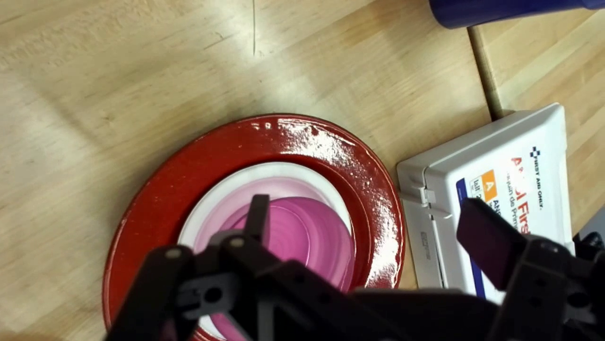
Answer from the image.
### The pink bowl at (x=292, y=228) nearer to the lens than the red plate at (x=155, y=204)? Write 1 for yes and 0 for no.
0

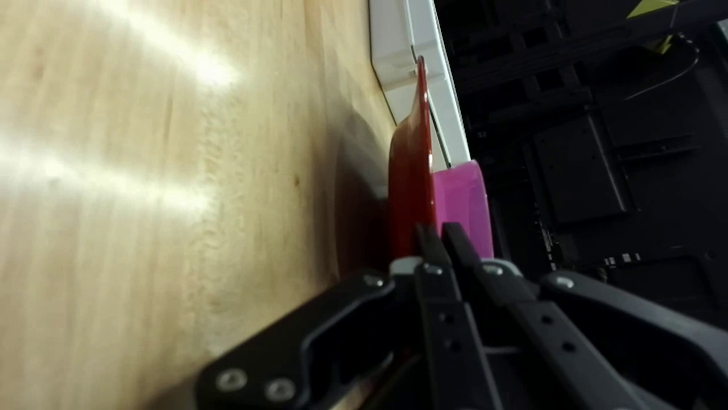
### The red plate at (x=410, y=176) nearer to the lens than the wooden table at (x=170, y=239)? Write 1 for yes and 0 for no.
0

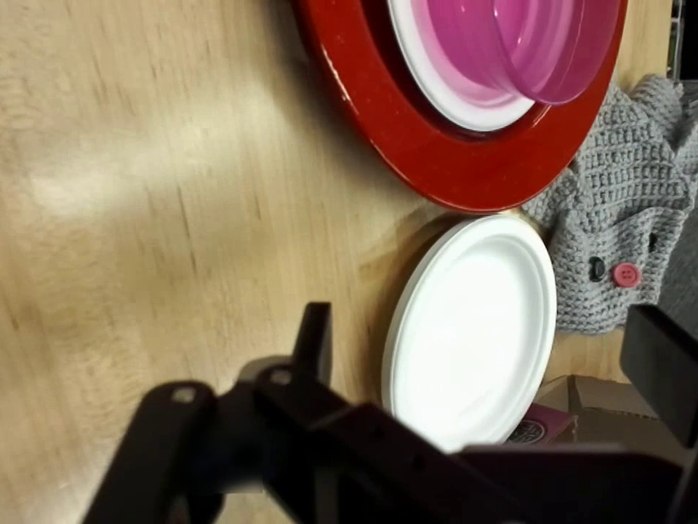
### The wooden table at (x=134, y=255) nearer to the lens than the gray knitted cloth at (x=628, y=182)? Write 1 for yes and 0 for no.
1

